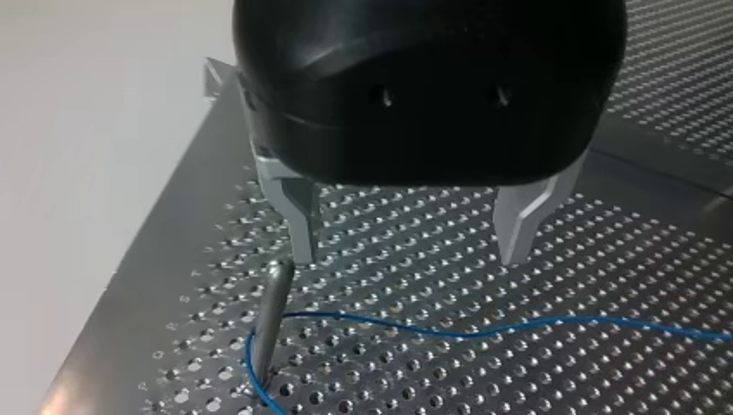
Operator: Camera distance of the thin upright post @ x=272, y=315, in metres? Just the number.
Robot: 0.238
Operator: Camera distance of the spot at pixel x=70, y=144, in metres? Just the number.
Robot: 0.407
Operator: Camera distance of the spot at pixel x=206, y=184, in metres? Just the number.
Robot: 0.404
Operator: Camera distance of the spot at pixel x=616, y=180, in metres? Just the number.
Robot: 0.524
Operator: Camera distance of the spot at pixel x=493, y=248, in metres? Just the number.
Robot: 0.441
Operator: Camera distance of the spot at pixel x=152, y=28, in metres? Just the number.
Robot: 0.499
